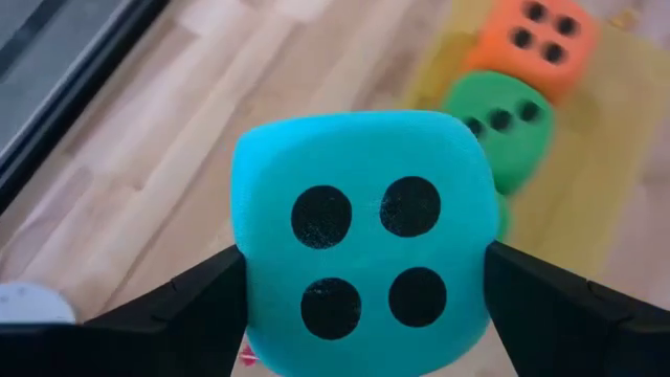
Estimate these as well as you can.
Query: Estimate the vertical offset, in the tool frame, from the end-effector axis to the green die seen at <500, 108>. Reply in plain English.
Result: 2.9 cm up in the wrist view.
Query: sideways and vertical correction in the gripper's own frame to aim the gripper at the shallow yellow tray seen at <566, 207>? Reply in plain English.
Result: Go 20.2 cm right and 6.6 cm down.
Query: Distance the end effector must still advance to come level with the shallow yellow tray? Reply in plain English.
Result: Roughly 19.2 cm.
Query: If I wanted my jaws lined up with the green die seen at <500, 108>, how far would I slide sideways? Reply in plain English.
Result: Estimate: 10.5 cm right.
